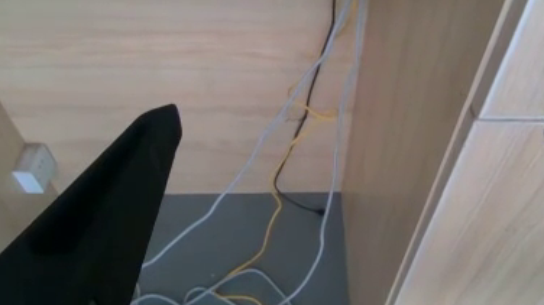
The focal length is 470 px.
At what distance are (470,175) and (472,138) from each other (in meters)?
0.05

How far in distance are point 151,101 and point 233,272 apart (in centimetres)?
43.1

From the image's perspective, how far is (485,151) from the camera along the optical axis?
1.343ft

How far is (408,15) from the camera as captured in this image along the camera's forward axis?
541mm

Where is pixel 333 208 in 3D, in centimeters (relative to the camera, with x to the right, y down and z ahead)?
(15.9, 14.6, 121.5)

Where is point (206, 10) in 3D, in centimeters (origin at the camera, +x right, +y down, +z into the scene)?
(-11.4, -25.0, 85.7)

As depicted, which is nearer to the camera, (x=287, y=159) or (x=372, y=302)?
(x=372, y=302)

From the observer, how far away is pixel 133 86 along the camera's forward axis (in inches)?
39.75

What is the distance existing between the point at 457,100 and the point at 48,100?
90.9cm

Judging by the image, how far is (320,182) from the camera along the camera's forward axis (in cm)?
121.5

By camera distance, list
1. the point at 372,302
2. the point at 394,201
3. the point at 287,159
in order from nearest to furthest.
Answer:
the point at 394,201, the point at 372,302, the point at 287,159

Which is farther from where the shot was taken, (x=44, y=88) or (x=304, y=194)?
(x=304, y=194)

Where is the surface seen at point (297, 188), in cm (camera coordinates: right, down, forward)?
(6.8, 9.5, 123.6)

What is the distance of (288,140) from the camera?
1.10 m

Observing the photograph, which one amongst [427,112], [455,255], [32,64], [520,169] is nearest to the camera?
[520,169]

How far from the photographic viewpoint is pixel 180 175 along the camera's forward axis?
4.042ft

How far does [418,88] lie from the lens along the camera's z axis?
507 millimetres

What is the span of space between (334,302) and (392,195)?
1.743 ft

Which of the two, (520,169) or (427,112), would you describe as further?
(427,112)

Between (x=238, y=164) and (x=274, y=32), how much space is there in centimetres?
39.8

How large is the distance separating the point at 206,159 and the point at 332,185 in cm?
32.1

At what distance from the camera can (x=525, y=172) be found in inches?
16.91

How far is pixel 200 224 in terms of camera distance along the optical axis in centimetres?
121.6
